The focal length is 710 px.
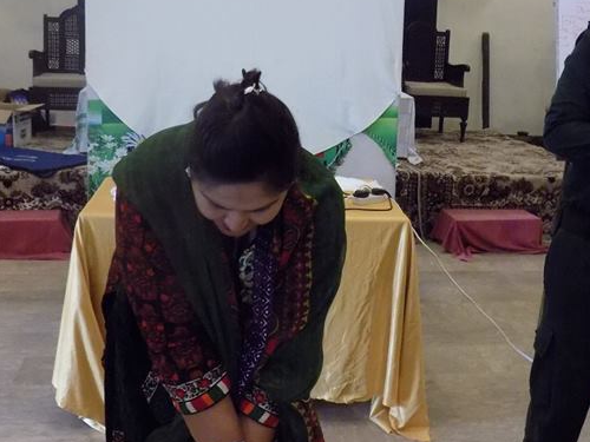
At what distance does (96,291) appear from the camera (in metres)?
2.07

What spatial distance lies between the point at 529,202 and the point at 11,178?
2856 millimetres

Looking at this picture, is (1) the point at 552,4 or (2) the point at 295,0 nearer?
(2) the point at 295,0

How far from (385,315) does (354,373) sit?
0.22 meters

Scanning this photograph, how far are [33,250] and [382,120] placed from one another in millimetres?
1958

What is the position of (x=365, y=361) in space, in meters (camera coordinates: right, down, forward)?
(0.22, 0.43, 2.22)

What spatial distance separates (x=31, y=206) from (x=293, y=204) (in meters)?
3.10

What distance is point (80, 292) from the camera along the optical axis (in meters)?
2.03

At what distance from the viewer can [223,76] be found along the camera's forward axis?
265 cm

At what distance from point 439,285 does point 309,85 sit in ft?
4.24

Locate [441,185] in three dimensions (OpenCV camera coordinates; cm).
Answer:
(85, -21, 405)

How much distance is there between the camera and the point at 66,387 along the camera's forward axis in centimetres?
211

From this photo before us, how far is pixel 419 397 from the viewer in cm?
217

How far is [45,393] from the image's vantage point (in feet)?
7.83

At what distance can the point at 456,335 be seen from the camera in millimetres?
2865

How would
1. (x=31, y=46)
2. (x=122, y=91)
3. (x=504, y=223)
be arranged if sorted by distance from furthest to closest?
(x=31, y=46) → (x=504, y=223) → (x=122, y=91)

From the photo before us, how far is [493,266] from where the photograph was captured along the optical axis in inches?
145

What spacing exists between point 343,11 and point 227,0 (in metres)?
0.43

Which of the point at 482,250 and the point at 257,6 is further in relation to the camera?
the point at 482,250

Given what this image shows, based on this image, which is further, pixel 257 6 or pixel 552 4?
pixel 552 4

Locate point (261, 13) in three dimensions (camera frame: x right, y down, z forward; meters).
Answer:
(-0.12, -0.76, 2.58)

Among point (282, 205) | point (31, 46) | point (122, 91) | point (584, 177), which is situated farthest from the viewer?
point (31, 46)

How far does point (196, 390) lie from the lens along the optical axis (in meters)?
1.03
